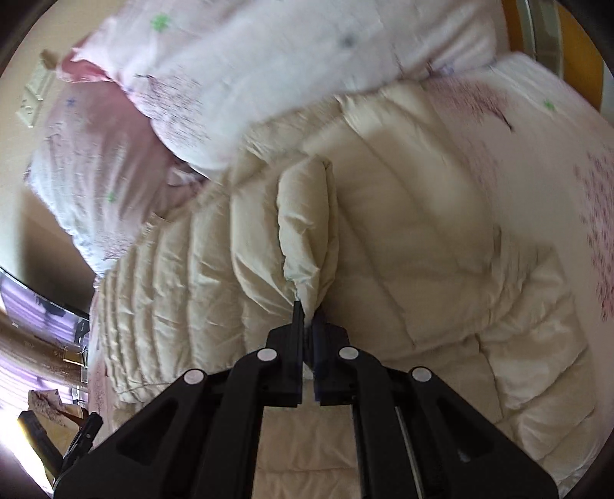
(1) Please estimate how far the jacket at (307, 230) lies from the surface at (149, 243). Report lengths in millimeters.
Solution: 174 millimeters
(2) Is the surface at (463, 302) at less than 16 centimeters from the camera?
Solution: yep
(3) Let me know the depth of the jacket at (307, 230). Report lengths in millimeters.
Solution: 117 millimeters
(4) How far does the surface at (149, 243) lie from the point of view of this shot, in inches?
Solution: 7.7 inches
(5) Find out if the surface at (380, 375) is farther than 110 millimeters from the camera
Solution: nope
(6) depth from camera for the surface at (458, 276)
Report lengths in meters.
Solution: 0.104 meters
